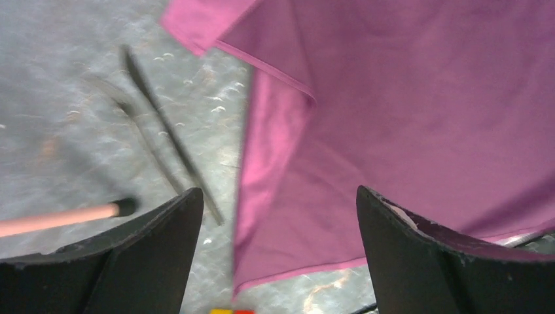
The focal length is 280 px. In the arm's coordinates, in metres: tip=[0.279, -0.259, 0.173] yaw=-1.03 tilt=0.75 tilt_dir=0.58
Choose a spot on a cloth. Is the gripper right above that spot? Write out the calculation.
Cloth: pixel (401, 107)
Spot straight below the gripper: (285, 155)
Offset right in the image ≈ 0.124 m
Offset up in the image ≈ 0.051 m
Image right, in the arm's axes = (cos(yaw), sin(yaw)) = (cos(-1.03), sin(-1.03)) = (0.515, -0.857)
Image up, in the arm's axes = (-sin(yaw), cos(yaw)) = (0.857, 0.515)
Move = offset right · image right + offset up · image up = 0.124 · (0.515, -0.857) + 0.051 · (0.857, 0.515) = (0.108, -0.080) m
Goal = tip + move = (0.279, -0.259) + (0.108, -0.080) = (0.387, -0.339) m
Distance to move = √(0.108² + (-0.080)²) = 0.134 m
Lined up (within 0.02 m)? 0.134 ≥ 0.02, so no
